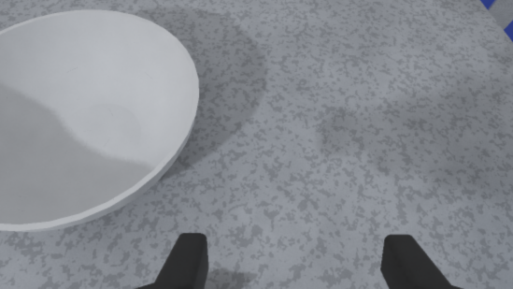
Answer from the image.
**Question:** What's the approach-axis offset to the bowl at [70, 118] from the fingertips, in m?
**Answer:** 0.135

**Question:** Before grasping the bowl, should you move the gripper right?
**Answer:** Nope

**Question:** To line the tool tip up with the spot at [395, 85], do you move up or down in the image?
**Answer:** up

**Question:** Give the distance from the end effector fingertips to the spot at [35, 271]. (in m)
**Answer:** 0.168

**Question:** What's the fingertip-to-target distance if the target is the spot at [112, 21], in m?
**Answer:** 0.211

**Question:** remaining gripper advance to the spot at [395, 85], in m?
**Answer:** 0.192

**Question:** Which way to the spot at [395, 85] from the tool tip, left or right?
**Answer:** right

